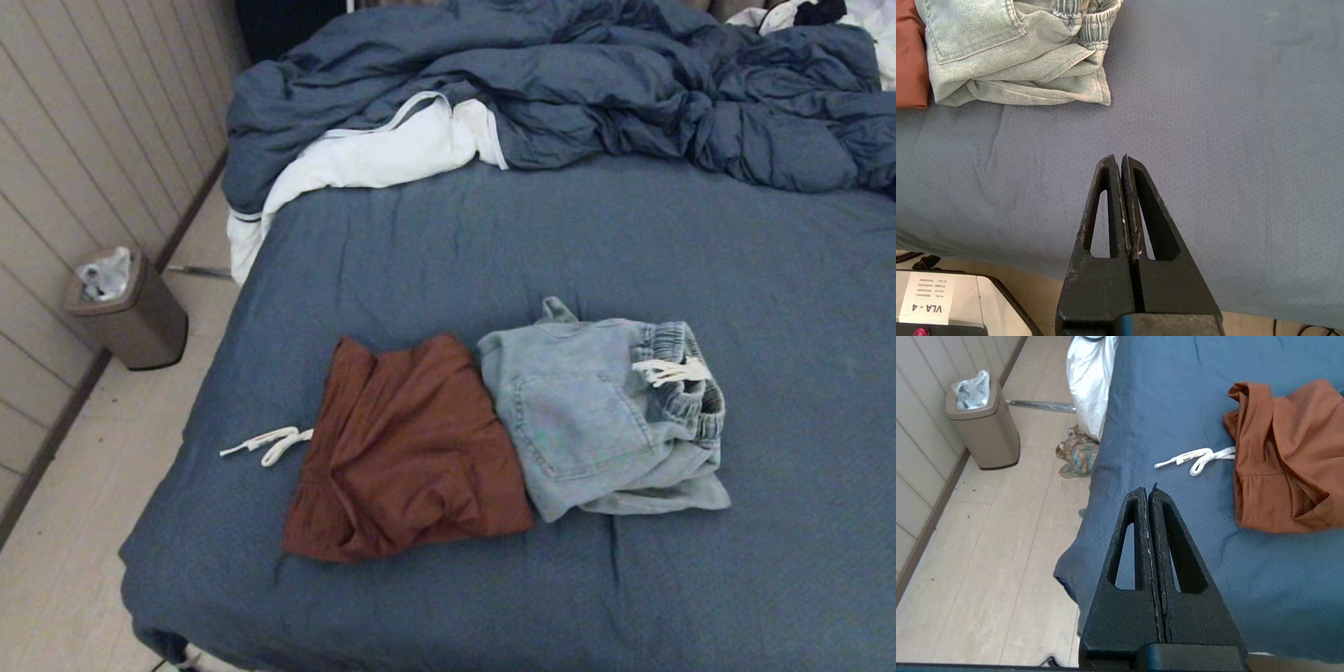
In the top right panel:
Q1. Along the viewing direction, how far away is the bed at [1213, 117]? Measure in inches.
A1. It's about 21.0 in away.

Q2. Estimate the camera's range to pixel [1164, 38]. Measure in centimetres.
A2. Roughly 58.1 cm from the viewpoint.

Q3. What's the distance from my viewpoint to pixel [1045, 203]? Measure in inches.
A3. Its depth is about 18.2 in.

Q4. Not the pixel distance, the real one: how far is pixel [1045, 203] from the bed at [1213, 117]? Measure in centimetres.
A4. About 32.4 cm.

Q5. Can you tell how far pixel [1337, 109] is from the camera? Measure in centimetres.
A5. The depth is 56.9 cm.

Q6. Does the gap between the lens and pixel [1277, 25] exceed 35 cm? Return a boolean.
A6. True

